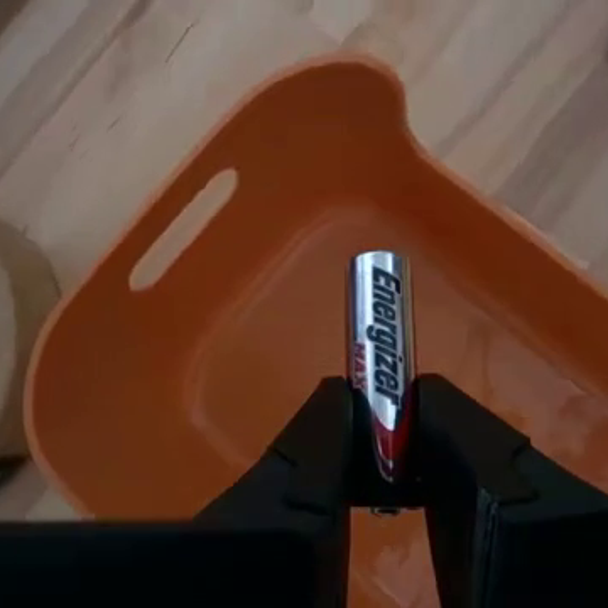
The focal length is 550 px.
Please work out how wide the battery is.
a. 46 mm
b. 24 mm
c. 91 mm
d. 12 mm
d.
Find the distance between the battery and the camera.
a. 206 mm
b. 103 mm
b.
